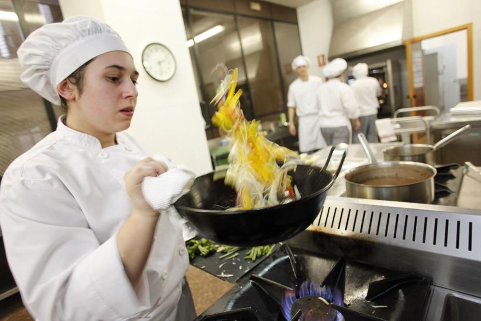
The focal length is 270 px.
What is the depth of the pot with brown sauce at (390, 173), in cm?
105.8
